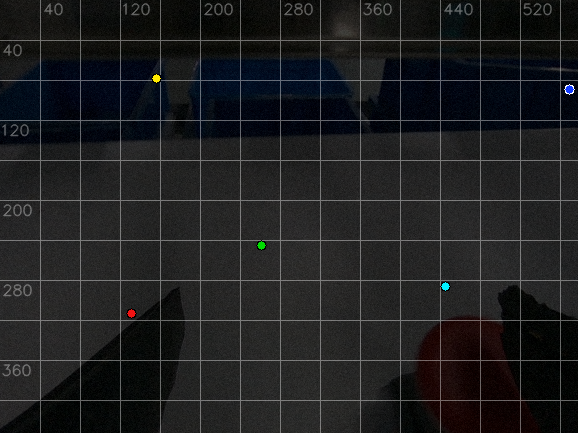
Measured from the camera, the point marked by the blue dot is fifty-nine centimetres away.
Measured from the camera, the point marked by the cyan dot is twenty-one centimetres away.
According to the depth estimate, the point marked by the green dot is twenty-three centimetres from the camera.
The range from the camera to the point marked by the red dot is twenty centimetres.
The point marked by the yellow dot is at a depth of one hundred four centimetres.
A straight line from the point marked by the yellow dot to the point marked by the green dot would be ninety-five centimetres long.
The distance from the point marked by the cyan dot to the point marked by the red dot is seventeen centimetres.
